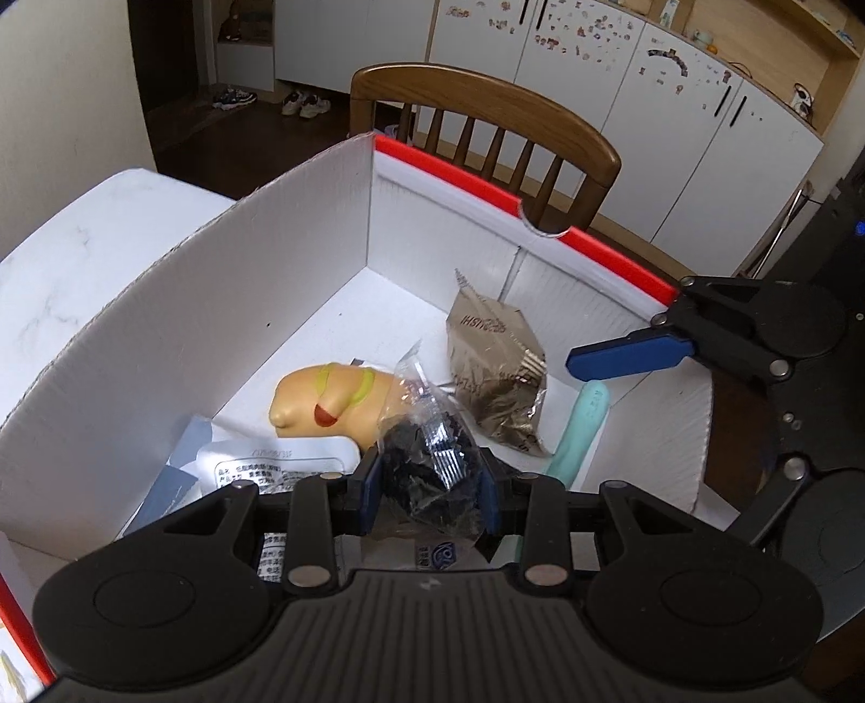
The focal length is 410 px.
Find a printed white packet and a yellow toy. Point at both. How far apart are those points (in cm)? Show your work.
Printed white packet: at (271, 468), depth ≈ 15.1 cm
Yellow toy: at (329, 396), depth ≈ 17.6 cm
Offset across the image ≈ 3.4 cm
Depth offset = 17.6 - 15.1 = 2.5 cm
Straight-line distance = √(offset across the image² + depth offset²) = √(3.4² + 2.5²) = 4.2 cm
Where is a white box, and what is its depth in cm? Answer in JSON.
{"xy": [226, 303], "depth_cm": 17.6}
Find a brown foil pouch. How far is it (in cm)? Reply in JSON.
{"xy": [494, 367], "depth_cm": 18.5}
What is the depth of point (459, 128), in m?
1.589
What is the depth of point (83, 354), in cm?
10.9
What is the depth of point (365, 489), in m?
0.113
